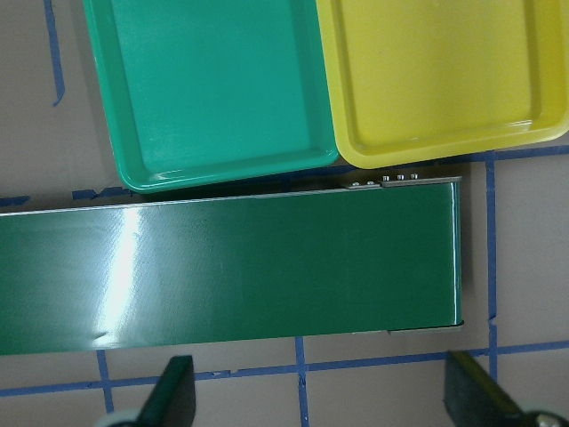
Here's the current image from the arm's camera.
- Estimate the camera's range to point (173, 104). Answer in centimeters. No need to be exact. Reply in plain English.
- Point (173, 104) has a depth from the camera of 46 cm.
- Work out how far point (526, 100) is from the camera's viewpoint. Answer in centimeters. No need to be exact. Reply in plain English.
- Point (526, 100) has a depth from the camera of 46 cm.
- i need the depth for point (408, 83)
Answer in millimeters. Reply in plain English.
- The camera sees point (408, 83) at a depth of 460 mm.
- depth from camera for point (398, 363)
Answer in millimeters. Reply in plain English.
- The distance between the lens and point (398, 363) is 508 mm.
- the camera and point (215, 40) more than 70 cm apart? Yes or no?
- No
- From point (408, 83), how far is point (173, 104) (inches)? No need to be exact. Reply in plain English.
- Going straight from point (408, 83) to point (173, 104) covers 10 in.
